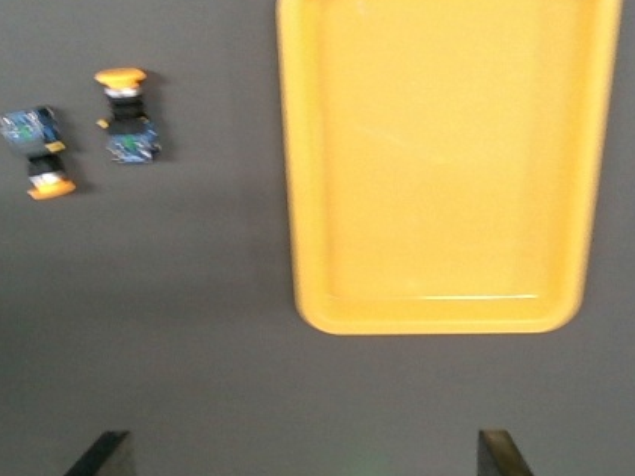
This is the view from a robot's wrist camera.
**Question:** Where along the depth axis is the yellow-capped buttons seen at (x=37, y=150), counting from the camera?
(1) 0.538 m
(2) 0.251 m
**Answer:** (1) 0.538 m

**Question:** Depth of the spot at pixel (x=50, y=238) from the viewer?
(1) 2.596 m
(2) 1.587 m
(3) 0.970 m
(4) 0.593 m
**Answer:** (4) 0.593 m

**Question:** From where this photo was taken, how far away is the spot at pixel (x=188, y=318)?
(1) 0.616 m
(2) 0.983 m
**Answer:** (1) 0.616 m

